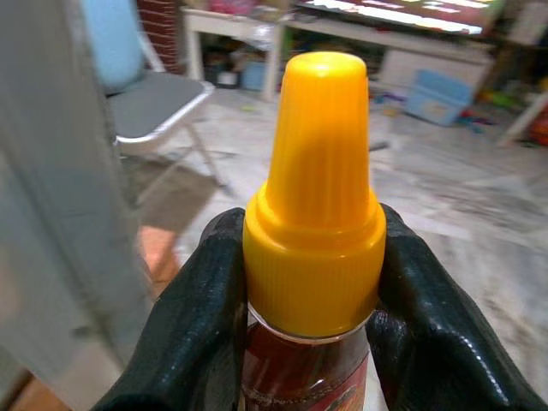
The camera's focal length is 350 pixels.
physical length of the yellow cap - 5.5 centimetres
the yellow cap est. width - 2.3 centimetres
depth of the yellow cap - 6.0 centimetres
